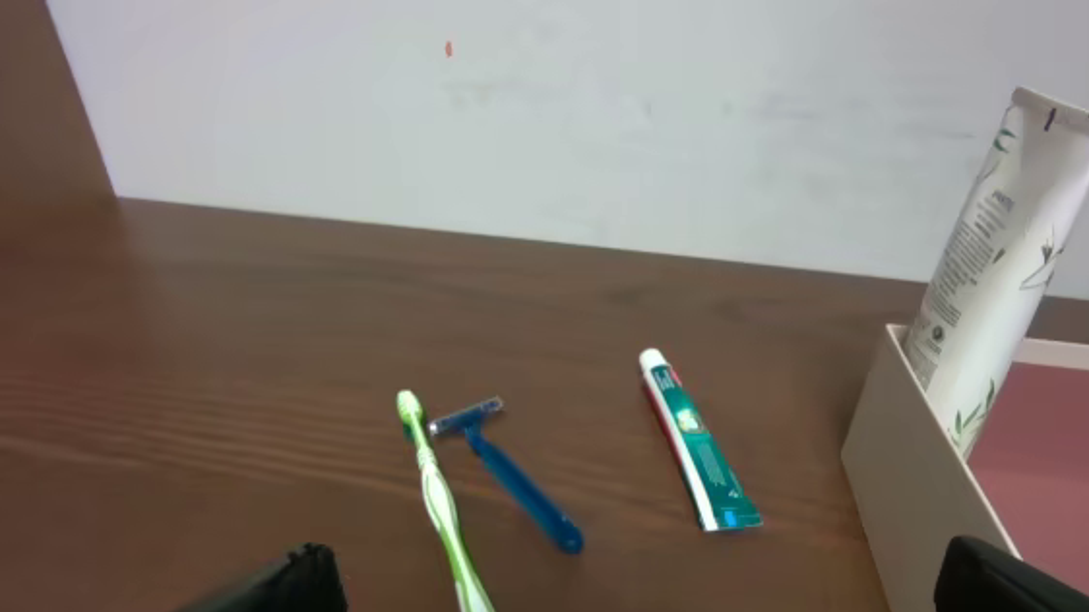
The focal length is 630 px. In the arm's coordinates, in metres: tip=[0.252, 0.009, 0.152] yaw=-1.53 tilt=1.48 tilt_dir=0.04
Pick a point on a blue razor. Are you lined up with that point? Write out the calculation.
Blue razor: pixel (462, 423)
Going straight down, the gripper lands: below the image
Error right in the image ~ -0.081 m
Error up in the image ~ 0.227 m
Image right, in the arm's axes = (cos(yaw), sin(yaw)) = (cos(-1.53), sin(-1.53)) = (0.041, -0.999)
Image up, in the arm's axes = (-sin(yaw), cos(yaw)) = (0.999, 0.041)
Move = error right * image right + error up * image up = -0.081 * (0.041, -0.999) + 0.227 * (0.999, 0.041) = (0.223, 0.090) m
New position = tip + move = (0.252, 0.009) + (0.223, 0.090) = (0.475, 0.099) m
Length of the move = sqrt(0.223**2 + 0.090**2) = 0.240 m
Lined up (within 0.02 m)? 0.240 >= 0.02, so no
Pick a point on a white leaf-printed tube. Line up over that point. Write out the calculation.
White leaf-printed tube: pixel (1053, 138)
Going straight down, the gripper lands: below the image
Error right in the image ~ 0.162 m
Error up in the image ~ 0.186 m
Image right, in the arm's axes = (cos(yaw), sin(yaw)) = (cos(-1.53), sin(-1.53)) = (0.041, -0.999)
Image up, in the arm's axes = (-sin(yaw), cos(yaw)) = (0.999, 0.041)
Move = error right * image right + error up * image up = 0.162 * (0.041, -0.999) + 0.186 * (0.999, 0.041) = (0.192, -0.154) m
New position = tip + move = (0.252, 0.009) + (0.192, -0.154) = (0.444, -0.145) m
Length of the move = sqrt(0.192**2 + (-0.154)**2) = 0.246 m
Lined up already (within 0.02 m)? 0.246 >= 0.02, so no
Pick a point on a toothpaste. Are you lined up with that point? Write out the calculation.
Toothpaste: pixel (721, 502)
Going straight down, the gripper lands: below the image
Error right in the image ~ 0.065 m
Error up in the image ~ 0.171 m
Image right, in the arm's axes = (cos(yaw), sin(yaw)) = (cos(-1.53), sin(-1.53)) = (0.041, -0.999)
Image up, in the arm's axes = (-sin(yaw), cos(yaw)) = (0.999, 0.041)
Move = error right * image right + error up * image up = 0.065 * (0.041, -0.999) + 0.171 * (0.999, 0.041) = (0.173, -0.058) m
New position = tip + move = (0.252, 0.009) + (0.173, -0.058) = (0.425, -0.049) m
Length of the move = sqrt(0.173**2 + (-0.058)**2) = 0.182 m
Lined up (within 0.02 m)? 0.182 >= 0.02, so no
